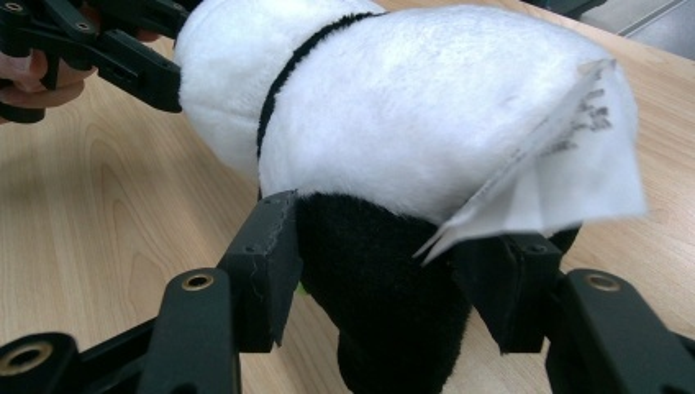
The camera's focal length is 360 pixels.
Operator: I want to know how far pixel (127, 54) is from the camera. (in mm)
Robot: Estimated at 161mm.
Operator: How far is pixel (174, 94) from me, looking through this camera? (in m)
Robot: The depth is 0.170m.
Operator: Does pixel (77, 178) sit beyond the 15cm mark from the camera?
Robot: yes
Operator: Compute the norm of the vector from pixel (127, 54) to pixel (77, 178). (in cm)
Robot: Best guess: 18.2cm.
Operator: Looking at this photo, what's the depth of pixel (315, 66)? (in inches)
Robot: Close to 4.9in.
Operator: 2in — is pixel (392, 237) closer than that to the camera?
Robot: no
